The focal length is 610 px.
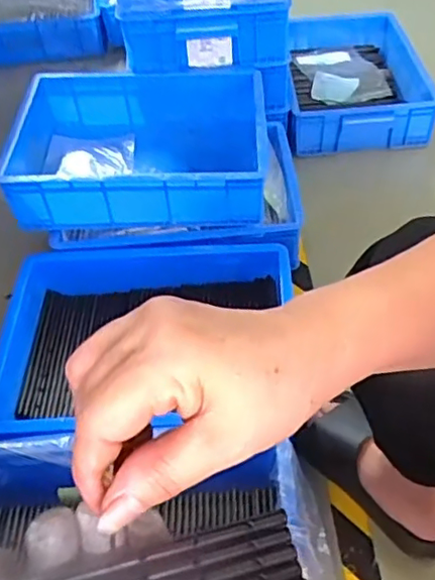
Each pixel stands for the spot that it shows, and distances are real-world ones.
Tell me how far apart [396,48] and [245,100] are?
1.756ft

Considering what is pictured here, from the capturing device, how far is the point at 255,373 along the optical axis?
242mm

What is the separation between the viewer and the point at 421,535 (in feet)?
2.254

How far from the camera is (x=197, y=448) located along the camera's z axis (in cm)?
24.4

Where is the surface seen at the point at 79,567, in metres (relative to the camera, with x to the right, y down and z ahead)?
(-0.058, 0.118, 0.268)

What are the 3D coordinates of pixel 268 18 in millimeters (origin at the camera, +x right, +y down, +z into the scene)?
(95, -499, 1106)

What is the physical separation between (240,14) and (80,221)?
18.70 inches

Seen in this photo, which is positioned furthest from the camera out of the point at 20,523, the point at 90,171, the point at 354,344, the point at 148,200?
the point at 90,171

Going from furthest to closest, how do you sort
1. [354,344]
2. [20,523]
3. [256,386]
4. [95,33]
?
[95,33], [20,523], [354,344], [256,386]

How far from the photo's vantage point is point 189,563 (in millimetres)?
278

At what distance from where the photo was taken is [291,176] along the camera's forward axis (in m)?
1.096

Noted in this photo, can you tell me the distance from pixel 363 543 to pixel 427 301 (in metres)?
0.551

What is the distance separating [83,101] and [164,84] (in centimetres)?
15.8

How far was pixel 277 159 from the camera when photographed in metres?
1.106

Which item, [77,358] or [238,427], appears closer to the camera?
[238,427]

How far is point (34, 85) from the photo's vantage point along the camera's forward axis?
3.756 feet

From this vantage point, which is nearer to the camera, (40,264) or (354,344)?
(354,344)

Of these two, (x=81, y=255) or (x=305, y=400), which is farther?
(x=81, y=255)

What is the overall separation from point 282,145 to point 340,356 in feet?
3.181

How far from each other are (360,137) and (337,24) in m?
0.388

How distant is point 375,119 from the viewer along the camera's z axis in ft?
4.001

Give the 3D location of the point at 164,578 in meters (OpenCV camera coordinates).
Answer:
(-0.023, 0.127, 0.273)

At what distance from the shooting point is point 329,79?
1404mm
